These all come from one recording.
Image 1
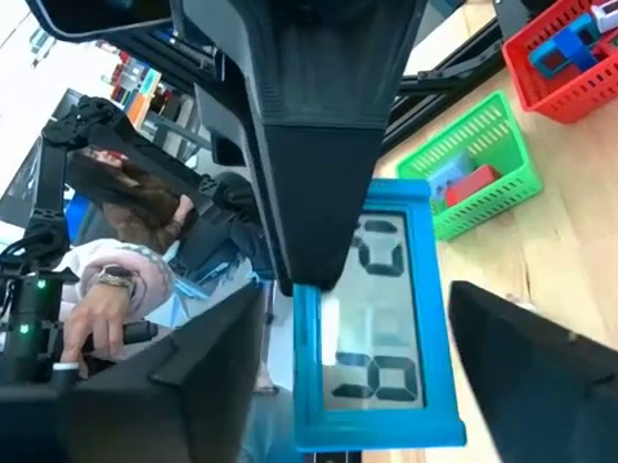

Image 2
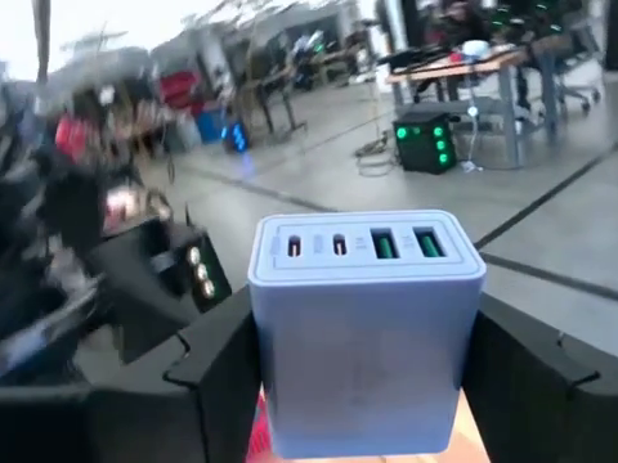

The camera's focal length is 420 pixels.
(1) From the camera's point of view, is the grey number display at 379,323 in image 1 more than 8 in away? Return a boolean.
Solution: false
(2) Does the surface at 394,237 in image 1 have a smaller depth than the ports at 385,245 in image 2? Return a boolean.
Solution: false
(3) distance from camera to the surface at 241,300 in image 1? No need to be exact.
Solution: 4 in
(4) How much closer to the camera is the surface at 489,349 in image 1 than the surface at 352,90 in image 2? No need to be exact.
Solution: 235 in
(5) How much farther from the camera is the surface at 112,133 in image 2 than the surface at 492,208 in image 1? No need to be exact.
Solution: 194 in
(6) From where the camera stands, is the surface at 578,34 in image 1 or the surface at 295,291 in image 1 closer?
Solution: the surface at 295,291 in image 1
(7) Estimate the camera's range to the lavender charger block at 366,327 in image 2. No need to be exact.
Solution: 3 in
